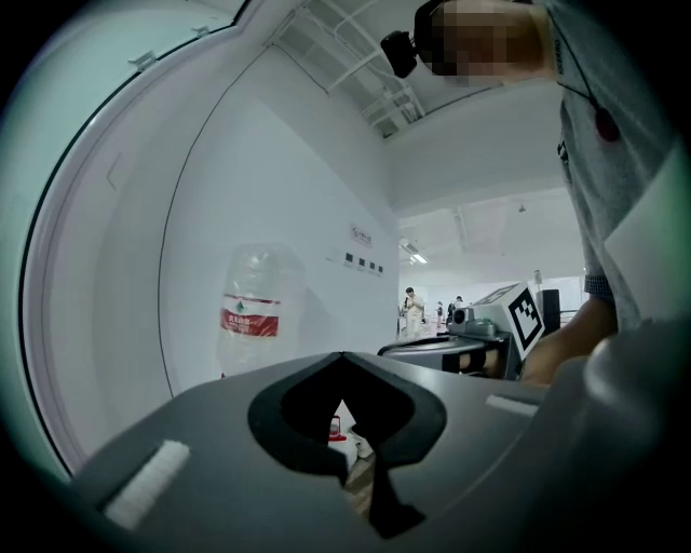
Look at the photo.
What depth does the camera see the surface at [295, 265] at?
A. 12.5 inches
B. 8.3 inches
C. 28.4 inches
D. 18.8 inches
D. 18.8 inches
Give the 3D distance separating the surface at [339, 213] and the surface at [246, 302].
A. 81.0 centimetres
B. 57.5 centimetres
A. 81.0 centimetres
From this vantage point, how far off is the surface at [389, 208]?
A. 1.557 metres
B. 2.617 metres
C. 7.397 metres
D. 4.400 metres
A. 1.557 metres
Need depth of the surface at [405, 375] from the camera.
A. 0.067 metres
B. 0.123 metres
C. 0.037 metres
A. 0.067 metres
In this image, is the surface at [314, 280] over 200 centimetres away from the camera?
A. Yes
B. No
B. No
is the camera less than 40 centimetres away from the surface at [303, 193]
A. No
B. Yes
A. No
